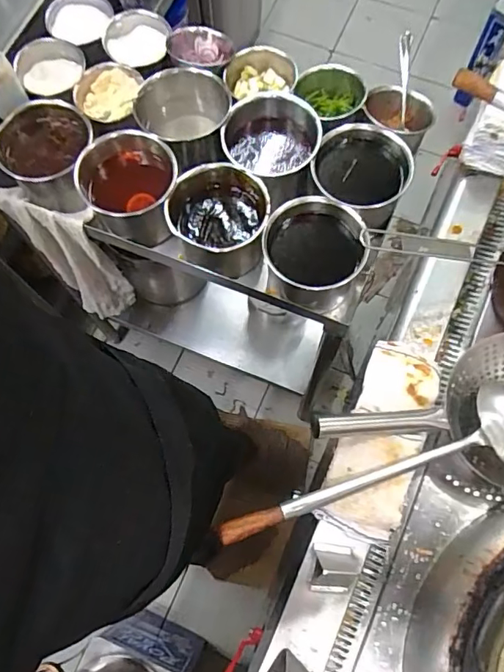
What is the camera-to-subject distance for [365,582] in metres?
0.688

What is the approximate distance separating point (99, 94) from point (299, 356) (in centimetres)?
73.4

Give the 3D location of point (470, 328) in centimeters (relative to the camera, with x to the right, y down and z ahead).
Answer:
(36.6, -0.8, 82.6)

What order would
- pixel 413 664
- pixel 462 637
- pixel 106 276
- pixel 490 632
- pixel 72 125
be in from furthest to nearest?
1. pixel 106 276
2. pixel 72 125
3. pixel 413 664
4. pixel 462 637
5. pixel 490 632

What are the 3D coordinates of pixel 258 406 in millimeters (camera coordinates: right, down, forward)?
(20, 223, 1492)

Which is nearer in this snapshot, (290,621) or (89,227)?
(290,621)

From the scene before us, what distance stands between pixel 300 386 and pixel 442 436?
22.56 inches

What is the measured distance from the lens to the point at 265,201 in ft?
2.478

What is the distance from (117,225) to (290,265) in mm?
286

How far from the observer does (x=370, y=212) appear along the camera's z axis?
761 mm

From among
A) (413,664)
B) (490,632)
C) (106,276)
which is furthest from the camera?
(106,276)

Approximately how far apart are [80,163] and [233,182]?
237mm

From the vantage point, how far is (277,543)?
1.311m

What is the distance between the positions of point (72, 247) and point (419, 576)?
2.623 feet

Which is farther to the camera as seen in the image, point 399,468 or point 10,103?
point 10,103

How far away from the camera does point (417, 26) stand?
205.9 cm

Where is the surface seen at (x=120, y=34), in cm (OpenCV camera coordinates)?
(-23.5, -53.3, 93.5)

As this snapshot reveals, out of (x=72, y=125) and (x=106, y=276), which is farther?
(x=106, y=276)

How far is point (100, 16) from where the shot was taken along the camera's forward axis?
3.199 ft

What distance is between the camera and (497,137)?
2.653ft

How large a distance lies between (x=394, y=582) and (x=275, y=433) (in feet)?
2.614

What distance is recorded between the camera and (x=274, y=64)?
894mm

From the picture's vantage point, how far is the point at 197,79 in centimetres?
88.0
